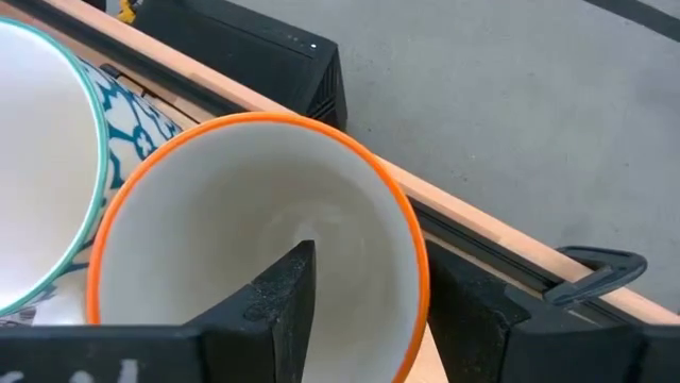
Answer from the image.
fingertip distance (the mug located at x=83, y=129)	91 millimeters.
